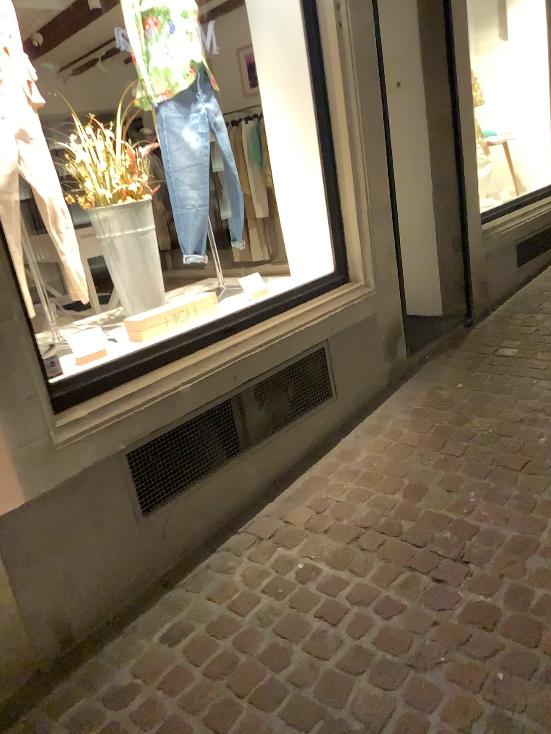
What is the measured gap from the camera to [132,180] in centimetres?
259

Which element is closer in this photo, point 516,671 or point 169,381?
point 516,671

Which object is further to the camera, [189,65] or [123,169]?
[189,65]

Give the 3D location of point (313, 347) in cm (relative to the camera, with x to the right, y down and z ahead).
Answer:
(17, -5, 268)

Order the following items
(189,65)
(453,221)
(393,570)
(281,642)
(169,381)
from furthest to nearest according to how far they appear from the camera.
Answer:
(453,221)
(189,65)
(169,381)
(393,570)
(281,642)

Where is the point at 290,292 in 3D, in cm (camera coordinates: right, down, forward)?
(7, -31, 283)

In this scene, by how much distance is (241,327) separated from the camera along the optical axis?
251 centimetres

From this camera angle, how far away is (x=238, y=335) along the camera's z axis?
244cm

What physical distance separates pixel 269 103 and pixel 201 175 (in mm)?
539

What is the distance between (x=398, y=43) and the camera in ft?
11.4

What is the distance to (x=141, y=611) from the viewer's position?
1.98 m

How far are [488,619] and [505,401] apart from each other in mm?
1266

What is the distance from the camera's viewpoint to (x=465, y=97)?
353 centimetres

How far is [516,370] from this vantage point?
2988 mm

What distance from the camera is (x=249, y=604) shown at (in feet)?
6.24

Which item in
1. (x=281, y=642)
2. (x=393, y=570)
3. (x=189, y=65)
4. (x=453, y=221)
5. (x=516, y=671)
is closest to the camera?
(x=516, y=671)

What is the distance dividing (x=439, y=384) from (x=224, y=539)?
1376 mm

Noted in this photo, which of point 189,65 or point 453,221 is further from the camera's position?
point 453,221

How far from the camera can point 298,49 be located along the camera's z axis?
282 cm

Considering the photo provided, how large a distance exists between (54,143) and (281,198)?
1.13 m

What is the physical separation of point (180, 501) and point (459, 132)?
2664 millimetres

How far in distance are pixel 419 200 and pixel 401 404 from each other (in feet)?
4.93

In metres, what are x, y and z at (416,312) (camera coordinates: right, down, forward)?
(0.93, -0.30, 4.00)
